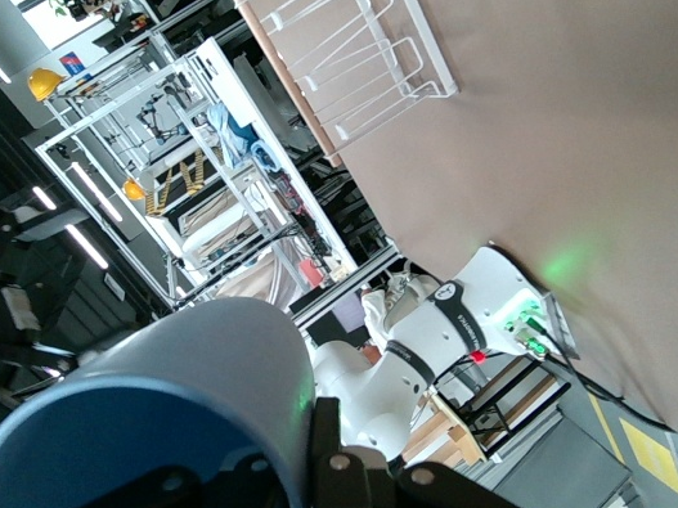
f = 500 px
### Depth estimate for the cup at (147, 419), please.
roughly 17.1 cm

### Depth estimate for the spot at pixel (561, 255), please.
roughly 69.8 cm

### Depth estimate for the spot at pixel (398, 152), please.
roughly 102.2 cm

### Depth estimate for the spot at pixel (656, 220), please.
roughly 48.7 cm

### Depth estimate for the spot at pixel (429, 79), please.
roughly 70.1 cm

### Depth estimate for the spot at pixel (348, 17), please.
roughly 77.7 cm

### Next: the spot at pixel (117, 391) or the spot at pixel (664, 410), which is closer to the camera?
the spot at pixel (117, 391)

